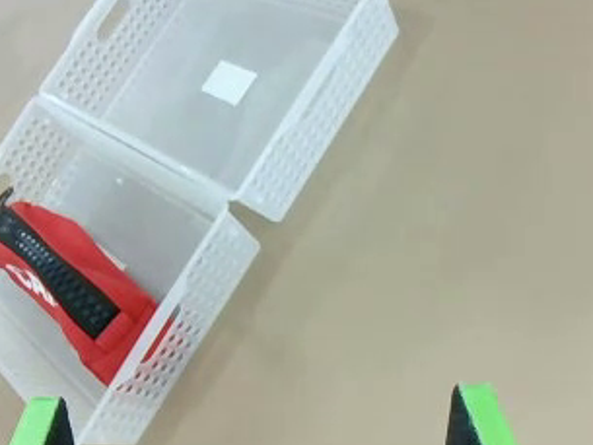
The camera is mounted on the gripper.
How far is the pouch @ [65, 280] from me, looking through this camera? 498mm
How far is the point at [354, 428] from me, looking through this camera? 463mm
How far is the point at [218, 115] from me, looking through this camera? 629mm
